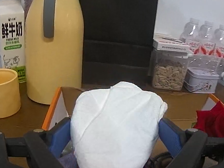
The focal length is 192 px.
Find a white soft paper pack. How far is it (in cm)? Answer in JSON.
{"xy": [115, 129], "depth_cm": 12.3}
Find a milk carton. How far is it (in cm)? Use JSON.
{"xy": [11, 39], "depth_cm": 44.6}
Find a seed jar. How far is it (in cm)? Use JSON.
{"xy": [169, 69], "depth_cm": 54.7}
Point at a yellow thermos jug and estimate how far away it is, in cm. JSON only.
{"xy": [55, 36], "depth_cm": 36.6}
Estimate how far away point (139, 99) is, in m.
0.15
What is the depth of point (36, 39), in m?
0.36
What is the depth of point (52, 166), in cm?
6.6
